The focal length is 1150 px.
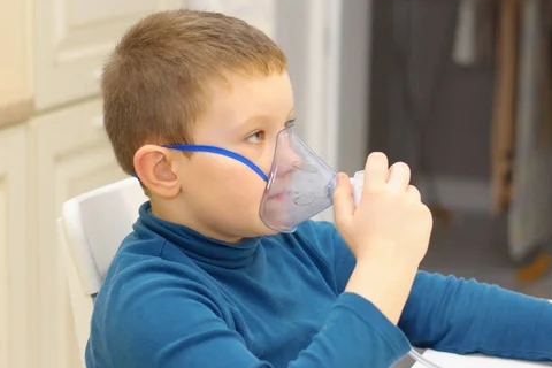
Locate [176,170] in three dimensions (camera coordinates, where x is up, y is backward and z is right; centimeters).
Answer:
(1, -123, -11)

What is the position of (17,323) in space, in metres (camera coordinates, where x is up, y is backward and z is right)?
(-0.29, -2.37, -0.53)

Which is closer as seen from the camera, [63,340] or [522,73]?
[63,340]

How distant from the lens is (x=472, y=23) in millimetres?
4427

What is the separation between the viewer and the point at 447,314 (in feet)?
4.42

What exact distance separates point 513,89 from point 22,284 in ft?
7.63

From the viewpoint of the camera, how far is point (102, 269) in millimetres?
1379

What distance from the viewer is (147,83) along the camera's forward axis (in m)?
1.23

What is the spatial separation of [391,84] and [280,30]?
2.26 meters

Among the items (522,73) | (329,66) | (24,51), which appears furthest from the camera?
(522,73)

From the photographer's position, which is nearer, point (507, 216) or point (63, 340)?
point (63, 340)

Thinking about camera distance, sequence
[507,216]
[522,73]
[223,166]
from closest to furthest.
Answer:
[223,166]
[522,73]
[507,216]

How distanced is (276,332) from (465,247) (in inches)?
134

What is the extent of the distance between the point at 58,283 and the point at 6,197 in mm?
288

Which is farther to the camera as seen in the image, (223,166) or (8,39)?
(8,39)

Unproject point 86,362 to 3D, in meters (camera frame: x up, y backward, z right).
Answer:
(-0.19, -1.24, -0.20)

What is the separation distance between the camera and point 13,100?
2.27m

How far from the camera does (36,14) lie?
2.36 metres

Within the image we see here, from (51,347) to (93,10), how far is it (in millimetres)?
750

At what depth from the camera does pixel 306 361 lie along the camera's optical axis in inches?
40.9

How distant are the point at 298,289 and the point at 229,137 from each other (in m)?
0.22

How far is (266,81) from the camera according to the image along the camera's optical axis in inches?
47.4

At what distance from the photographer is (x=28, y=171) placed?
7.72 ft
